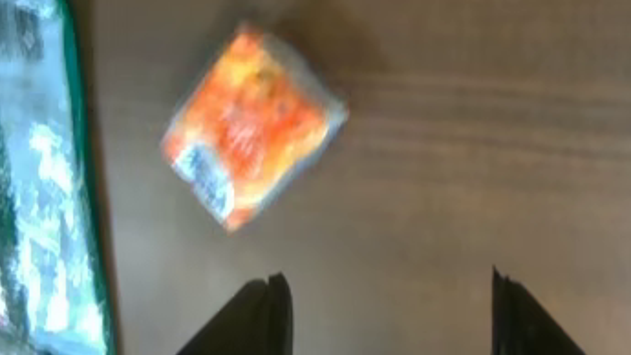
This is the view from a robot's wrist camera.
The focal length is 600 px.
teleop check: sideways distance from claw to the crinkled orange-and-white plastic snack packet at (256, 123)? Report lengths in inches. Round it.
left: 2 in
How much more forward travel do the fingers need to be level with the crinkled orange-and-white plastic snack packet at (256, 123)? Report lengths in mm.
142 mm
